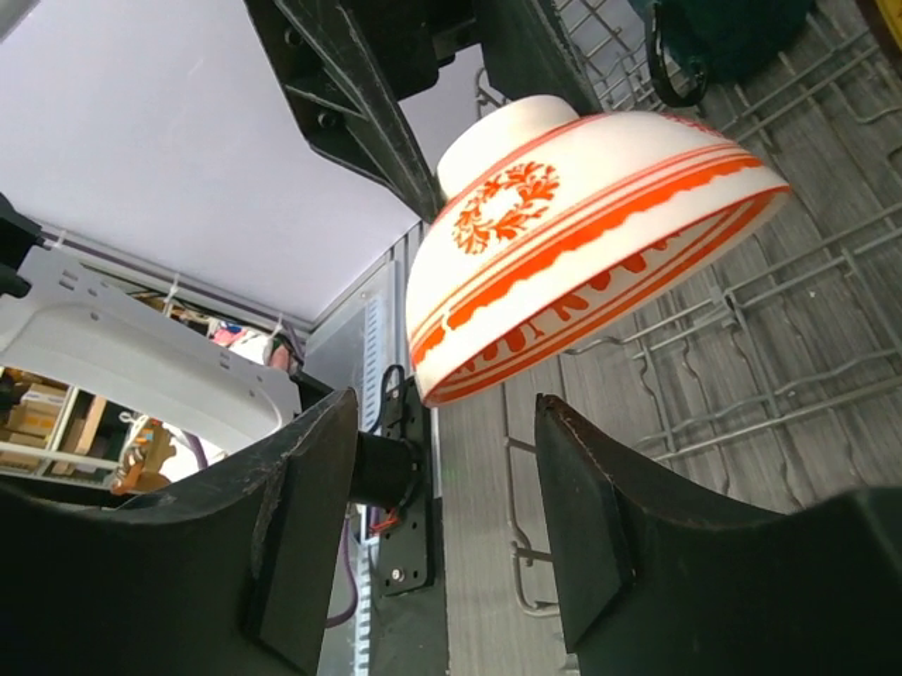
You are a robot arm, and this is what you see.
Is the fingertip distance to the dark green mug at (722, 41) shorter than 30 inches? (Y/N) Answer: Y
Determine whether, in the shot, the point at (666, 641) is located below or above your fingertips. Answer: In the shot, the point at (666, 641) is below the fingertips.
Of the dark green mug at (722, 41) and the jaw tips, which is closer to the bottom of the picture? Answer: The jaw tips are closer to the bottom edge than the dark green mug at (722, 41).
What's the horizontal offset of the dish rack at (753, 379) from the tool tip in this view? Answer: Taken left-right from the claw, the dish rack at (753, 379) is located 6.6 inches right.
